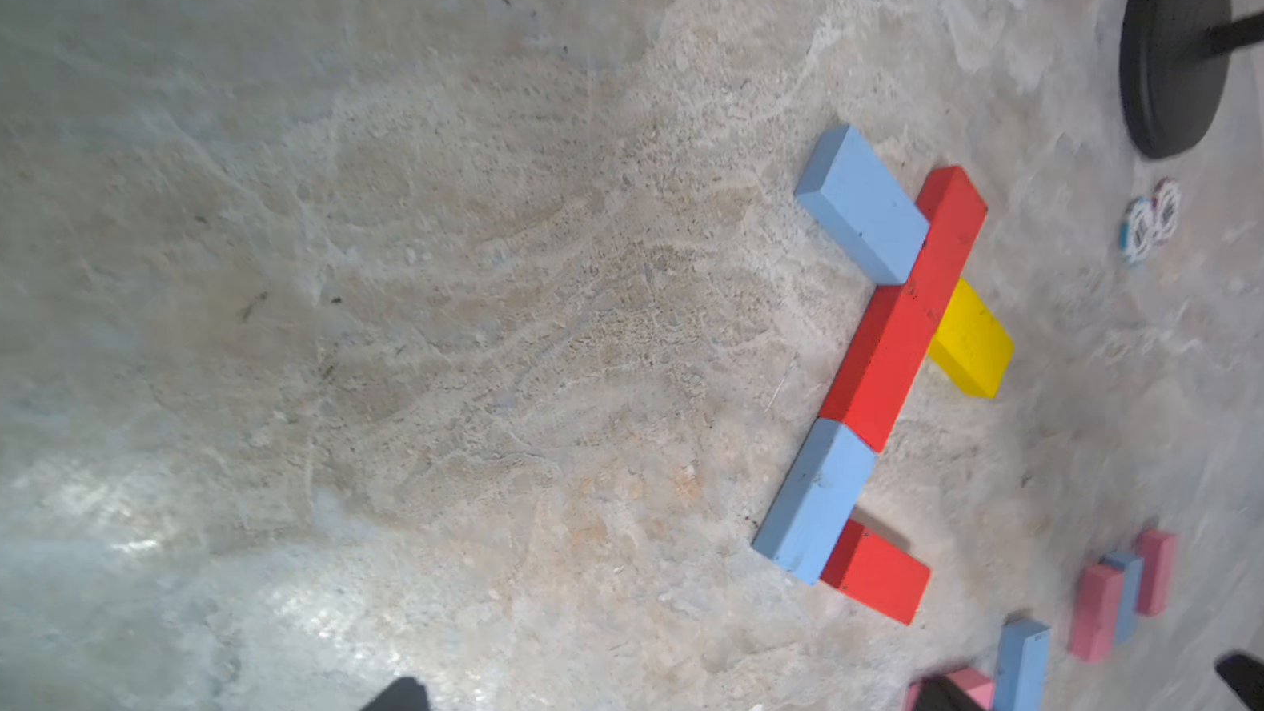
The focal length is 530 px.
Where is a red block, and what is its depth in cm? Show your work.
Pixel: (868, 394)
Edges: (851, 429), (967, 177)
Size in pixels = sqrt((967 - 851)**2 + (429 - 177)**2) = 277 px
Actual size ~ 11.1 cm
Depth = focal length * actual size / size in pixels = 530 * 11.1 / 277 = 21.2 cm
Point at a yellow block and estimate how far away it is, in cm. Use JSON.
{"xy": [969, 347], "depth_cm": 24.5}
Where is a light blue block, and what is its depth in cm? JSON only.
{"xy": [1023, 640], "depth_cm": 31.1}
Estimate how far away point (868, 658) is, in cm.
25.7
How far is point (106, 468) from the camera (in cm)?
11.7
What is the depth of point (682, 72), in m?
0.169
